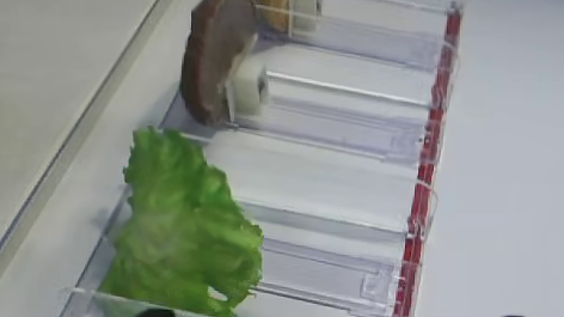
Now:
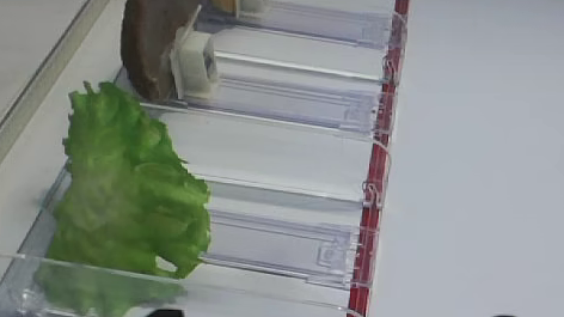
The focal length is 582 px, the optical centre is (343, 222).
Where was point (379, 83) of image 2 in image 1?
[427, 108]
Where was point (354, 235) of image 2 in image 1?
[396, 268]
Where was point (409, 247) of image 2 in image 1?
[450, 282]
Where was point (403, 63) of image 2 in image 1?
[451, 89]
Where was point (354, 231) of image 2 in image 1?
[396, 264]
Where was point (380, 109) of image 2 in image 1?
[427, 138]
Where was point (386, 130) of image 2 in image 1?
[432, 160]
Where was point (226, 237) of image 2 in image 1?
[274, 265]
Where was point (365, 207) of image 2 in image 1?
[408, 239]
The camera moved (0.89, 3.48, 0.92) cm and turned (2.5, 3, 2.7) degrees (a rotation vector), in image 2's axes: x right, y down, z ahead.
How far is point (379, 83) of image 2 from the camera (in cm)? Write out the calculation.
Match in image 1: (427, 108)
Lens distortion: small
Corrected for the turn = (427, 108) rotated by (-2.5, -3, -2.7) degrees = (391, 132)
Shift in y = 132 − 83 = 49 px
Pixels from centre = 132 − 222 = -90 px
Depth = (focal length × move down − pixels from centre × move ahead) ÷ shift = (582 × 3.48 − (-90) × 0.92) ÷ 49 = (2025.36 − (-82.8)) ÷ 49 = 2108.16 ÷ 49 = 43.0 cm
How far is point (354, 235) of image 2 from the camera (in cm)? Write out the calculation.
Match in image 1: (396, 268)
Lens distortion: small
Corrected for the turn = (396, 268) rotated by (-2.5, -3, -2.7) degrees = (368, 292)
Shift in y = 292 − 235 = 57 px
Pixels from centre = 292 − 222 = 70 px
Depth = (focal length × move down − pixels from centre × move ahead) ÷ shift = (582 × 3.48 − 70 × 0.92) ÷ 57 = (2025.36 − 64.4) ÷ 57 = 1960.96 ÷ 57 = 34.4 cm
